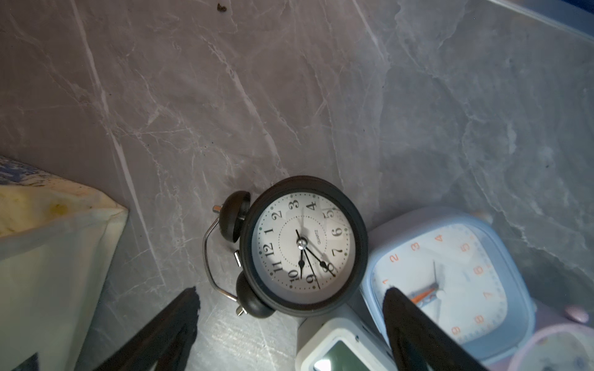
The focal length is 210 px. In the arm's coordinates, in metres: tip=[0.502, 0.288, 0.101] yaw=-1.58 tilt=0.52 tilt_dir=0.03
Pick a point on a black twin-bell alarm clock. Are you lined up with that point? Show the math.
Black twin-bell alarm clock: pixel (303, 244)
Spot straight below the gripper: (293, 265)
Gap right in the image ~ 0.006 m
Gap up in the image ~ 0.013 m
Image right, in the arm's axes = (cos(yaw), sin(yaw)) = (cos(-1.58), sin(-1.58)) = (-0.009, -1.000)
Image up, in the arm's axes = (-sin(yaw), cos(yaw)) = (1.000, -0.009)
Move = gap right * image right + gap up * image up = 0.006 * (-0.009, -1.000) + 0.013 * (1.000, -0.009) = (0.013, -0.006) m
Goal = tip + move = (0.502, 0.288) + (0.013, -0.006) = (0.515, 0.282) m
Distance to move = sqrt(0.013**2 + (-0.006)**2) = 0.014 m
Lined up (within 0.02 m)? 0.014 < 0.02, so yes
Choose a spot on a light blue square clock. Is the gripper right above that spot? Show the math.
Light blue square clock: pixel (450, 282)
Spot straight below the gripper: (293, 265)
Gap right in the image ~ 0.106 m
Gap up in the image ~ -0.010 m
Image right, in the arm's axes = (cos(yaw), sin(yaw)) = (cos(-1.58), sin(-1.58)) = (-0.009, -1.000)
Image up, in the arm's axes = (-sin(yaw), cos(yaw)) = (1.000, -0.009)
Move = gap right * image right + gap up * image up = 0.106 * (-0.009, -1.000) + (-0.010) * (1.000, -0.009) = (-0.011, -0.106) m
Goal = tip + move = (0.502, 0.288) + (-0.011, -0.106) = (0.491, 0.182) m
Distance to move = sqrt((-0.011)**2 + (-0.106)**2) = 0.107 m
Lined up (within 0.02 m)? 0.107 >= 0.02, so no
